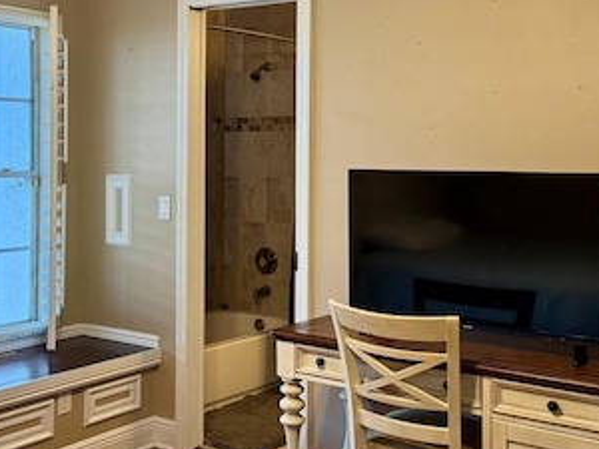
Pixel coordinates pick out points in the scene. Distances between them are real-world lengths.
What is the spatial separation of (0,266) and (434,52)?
226 centimetres

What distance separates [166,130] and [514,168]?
5.72ft

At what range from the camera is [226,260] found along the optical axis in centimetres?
558

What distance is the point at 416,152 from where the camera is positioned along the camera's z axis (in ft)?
11.5

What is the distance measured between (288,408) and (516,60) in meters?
1.56

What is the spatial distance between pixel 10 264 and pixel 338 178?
1.68 metres

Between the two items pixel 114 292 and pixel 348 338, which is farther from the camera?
pixel 114 292

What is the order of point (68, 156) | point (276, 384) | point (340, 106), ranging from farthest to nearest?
1. point (276, 384)
2. point (68, 156)
3. point (340, 106)

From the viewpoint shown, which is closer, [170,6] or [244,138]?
[170,6]

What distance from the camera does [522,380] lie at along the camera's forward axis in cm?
277

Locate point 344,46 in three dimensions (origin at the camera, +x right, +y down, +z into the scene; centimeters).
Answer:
(19, -76, 367)

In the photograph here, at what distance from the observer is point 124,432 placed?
13.7ft

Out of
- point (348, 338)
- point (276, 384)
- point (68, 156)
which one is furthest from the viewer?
point (276, 384)

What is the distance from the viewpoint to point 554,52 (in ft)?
10.5

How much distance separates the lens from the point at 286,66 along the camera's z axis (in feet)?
18.4

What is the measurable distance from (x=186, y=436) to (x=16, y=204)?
1.40m

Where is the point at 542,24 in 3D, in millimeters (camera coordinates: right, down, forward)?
(886, -737, 3226)

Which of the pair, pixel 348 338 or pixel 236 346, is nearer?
pixel 348 338

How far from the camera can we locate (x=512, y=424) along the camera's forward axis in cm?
281

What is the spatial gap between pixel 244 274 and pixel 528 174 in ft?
9.53

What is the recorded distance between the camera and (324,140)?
3748 mm

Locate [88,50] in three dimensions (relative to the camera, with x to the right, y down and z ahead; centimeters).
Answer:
(-112, -92, 447)

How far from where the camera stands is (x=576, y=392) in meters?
2.68
